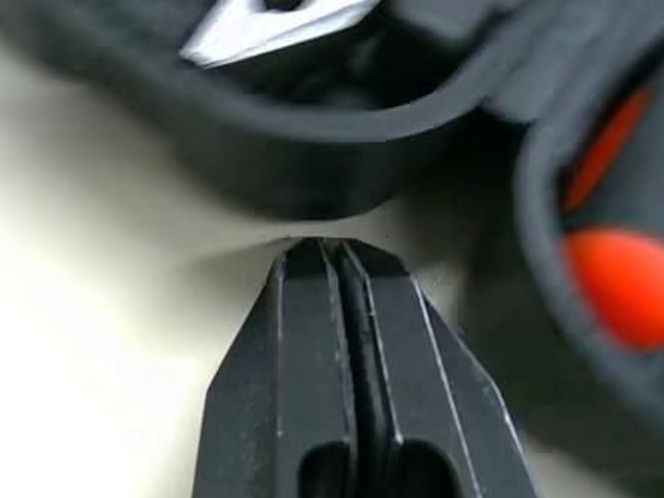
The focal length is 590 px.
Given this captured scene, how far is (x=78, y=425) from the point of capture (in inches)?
3.28

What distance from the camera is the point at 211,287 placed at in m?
0.10

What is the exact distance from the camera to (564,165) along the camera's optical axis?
89mm

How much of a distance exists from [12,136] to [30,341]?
42 mm

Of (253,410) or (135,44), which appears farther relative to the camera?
(135,44)

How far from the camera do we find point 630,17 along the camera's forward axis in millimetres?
105

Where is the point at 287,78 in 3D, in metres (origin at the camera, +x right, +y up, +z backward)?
(-0.007, 0.028, -0.096)

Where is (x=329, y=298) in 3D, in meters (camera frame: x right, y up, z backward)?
(0.000, -0.006, -0.070)

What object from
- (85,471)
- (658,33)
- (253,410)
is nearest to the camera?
(253,410)

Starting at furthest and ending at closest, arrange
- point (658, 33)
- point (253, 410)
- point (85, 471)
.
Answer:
1. point (658, 33)
2. point (85, 471)
3. point (253, 410)

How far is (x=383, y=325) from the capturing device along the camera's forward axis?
6.8 cm

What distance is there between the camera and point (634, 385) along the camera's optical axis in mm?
70

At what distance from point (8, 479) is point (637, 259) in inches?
3.62

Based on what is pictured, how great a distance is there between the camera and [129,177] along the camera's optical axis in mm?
106

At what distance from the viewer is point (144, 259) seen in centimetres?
9.9

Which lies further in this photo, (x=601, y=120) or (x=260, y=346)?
(x=601, y=120)

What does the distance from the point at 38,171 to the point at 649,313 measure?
0.10 metres

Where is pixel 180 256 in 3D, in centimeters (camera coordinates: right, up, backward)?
(-2.6, -0.1, -10.0)

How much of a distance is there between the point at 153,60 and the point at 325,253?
36 mm

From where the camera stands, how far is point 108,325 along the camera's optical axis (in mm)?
92

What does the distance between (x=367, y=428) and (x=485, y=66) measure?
2.23 inches

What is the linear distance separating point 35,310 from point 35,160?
0.03 metres

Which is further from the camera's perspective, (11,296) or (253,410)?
(11,296)
